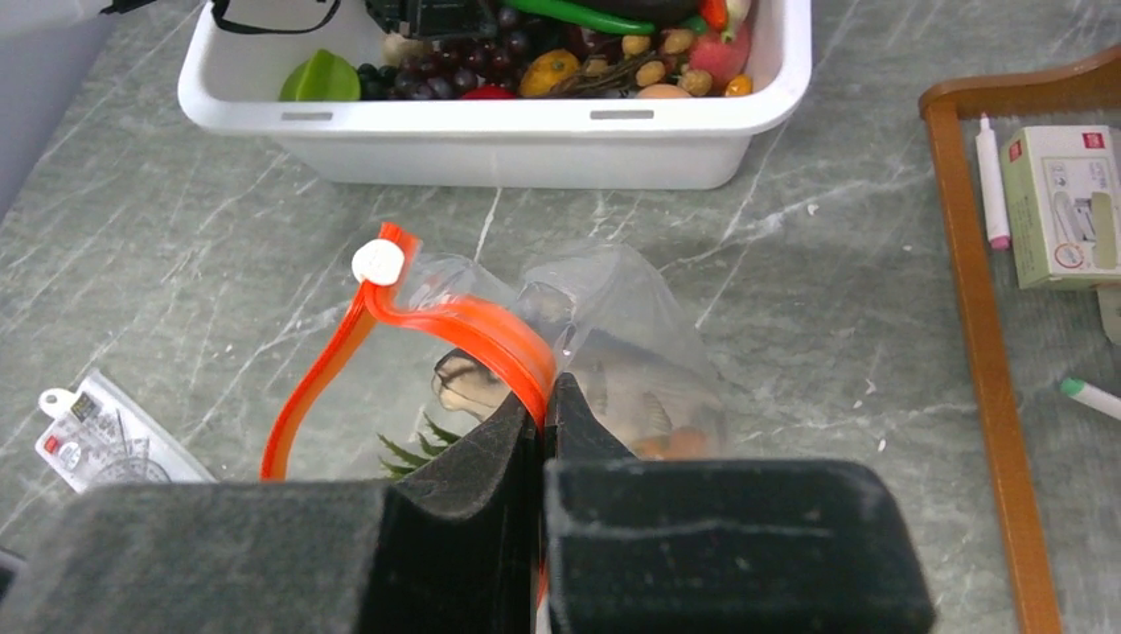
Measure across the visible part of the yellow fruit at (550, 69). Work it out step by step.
Physical span ≈ 5.2 cm
Opposite edges: (518, 91), (573, 54)
Span in pixels = √((573 - 518)² + (91 - 54)²) = 66 px
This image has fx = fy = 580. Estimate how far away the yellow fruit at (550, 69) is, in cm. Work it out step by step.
Distance from the camera = focal length × physical span / span in pixels = 580 × 5.2 / 66 = 45.7 cm
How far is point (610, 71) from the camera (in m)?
0.446
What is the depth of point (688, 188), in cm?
46.2
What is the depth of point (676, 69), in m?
0.453
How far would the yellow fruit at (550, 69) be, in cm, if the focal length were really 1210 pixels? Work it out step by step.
Distance from the camera = focal length × physical span / span in pixels = 1210 × 5.2 / 66 = 95.3 cm
